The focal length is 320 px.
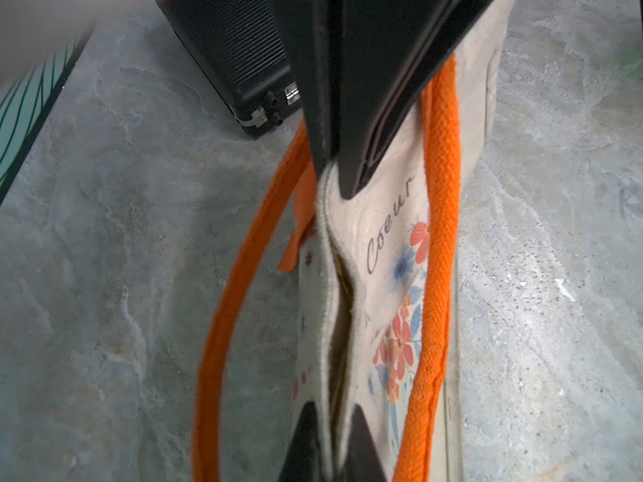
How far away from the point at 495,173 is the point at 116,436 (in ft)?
1.427

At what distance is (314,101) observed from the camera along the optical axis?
75 mm

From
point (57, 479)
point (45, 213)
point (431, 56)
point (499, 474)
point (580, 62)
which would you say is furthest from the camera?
point (45, 213)

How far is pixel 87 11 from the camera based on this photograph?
1.589 ft

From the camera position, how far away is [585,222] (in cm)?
30.1

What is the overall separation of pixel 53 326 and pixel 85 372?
62mm

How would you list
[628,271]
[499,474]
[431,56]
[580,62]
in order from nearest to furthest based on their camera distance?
[431,56], [499,474], [628,271], [580,62]

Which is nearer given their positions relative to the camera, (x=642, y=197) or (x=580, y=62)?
(x=642, y=197)

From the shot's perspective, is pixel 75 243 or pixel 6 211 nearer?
pixel 75 243

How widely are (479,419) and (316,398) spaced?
0.841 ft

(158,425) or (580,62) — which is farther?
(580,62)

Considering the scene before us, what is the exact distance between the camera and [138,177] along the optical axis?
15.24 inches

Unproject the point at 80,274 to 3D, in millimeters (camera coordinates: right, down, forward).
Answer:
(-258, 33, 362)

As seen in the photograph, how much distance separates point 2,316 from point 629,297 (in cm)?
61.8

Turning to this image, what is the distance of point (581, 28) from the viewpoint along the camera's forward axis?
0.362 m

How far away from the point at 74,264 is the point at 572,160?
1.766 feet

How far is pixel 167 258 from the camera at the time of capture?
1.156 ft

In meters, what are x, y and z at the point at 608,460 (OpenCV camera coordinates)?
(0.226, 0.161, 0.249)

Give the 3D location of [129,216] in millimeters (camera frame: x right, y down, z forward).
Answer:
(-214, -26, 373)

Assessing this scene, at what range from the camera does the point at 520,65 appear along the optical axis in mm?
359

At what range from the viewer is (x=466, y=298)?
29.8 cm

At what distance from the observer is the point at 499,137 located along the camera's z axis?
33.8cm
